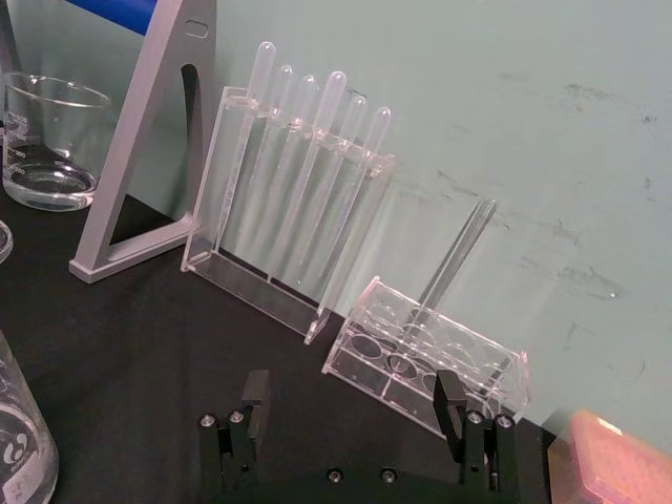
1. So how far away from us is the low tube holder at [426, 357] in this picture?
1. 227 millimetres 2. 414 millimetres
2. 414 millimetres
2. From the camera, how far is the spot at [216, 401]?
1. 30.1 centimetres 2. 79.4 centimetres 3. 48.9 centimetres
1. 30.1 centimetres
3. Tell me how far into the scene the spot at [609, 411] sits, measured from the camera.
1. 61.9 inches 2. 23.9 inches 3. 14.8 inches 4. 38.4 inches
3. 14.8 inches
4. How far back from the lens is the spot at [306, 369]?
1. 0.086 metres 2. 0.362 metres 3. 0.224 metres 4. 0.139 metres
2. 0.362 metres
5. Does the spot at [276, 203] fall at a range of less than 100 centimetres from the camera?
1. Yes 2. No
1. Yes
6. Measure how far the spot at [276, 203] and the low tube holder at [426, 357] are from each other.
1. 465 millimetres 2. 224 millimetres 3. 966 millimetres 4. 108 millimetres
2. 224 millimetres
